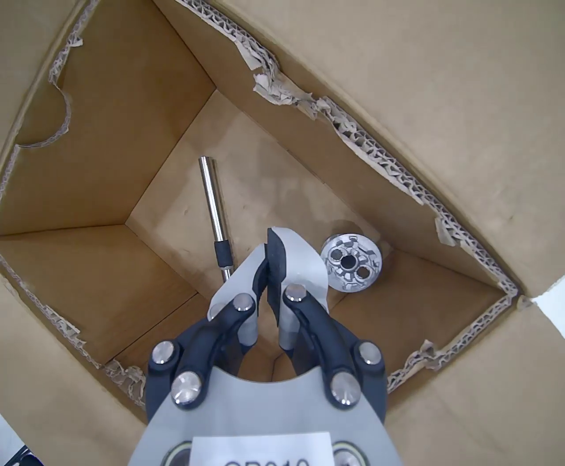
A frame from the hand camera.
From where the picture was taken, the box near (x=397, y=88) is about 4.0 in away.
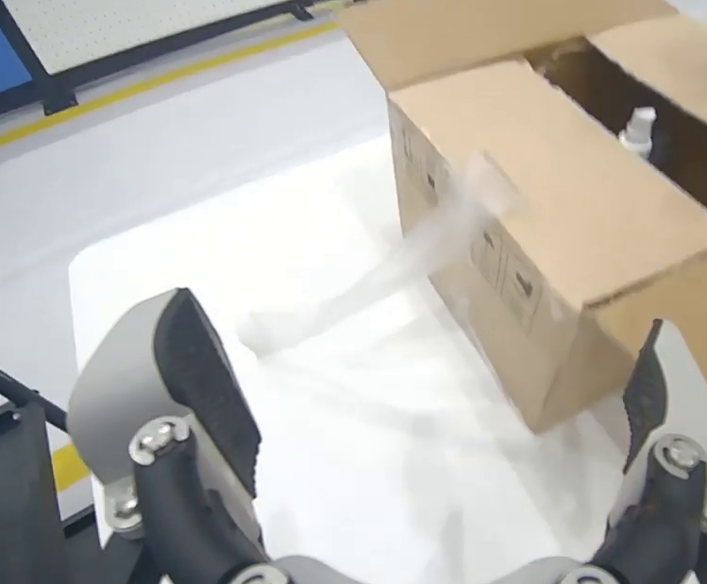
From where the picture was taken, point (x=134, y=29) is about 82.5 in away.
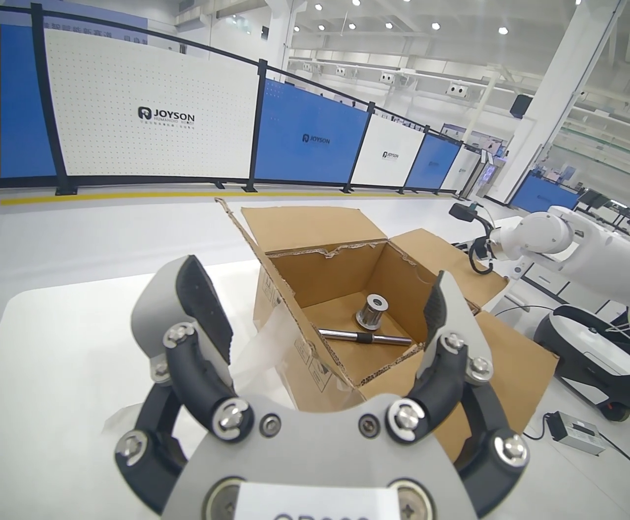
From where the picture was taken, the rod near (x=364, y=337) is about 18.6 in away.
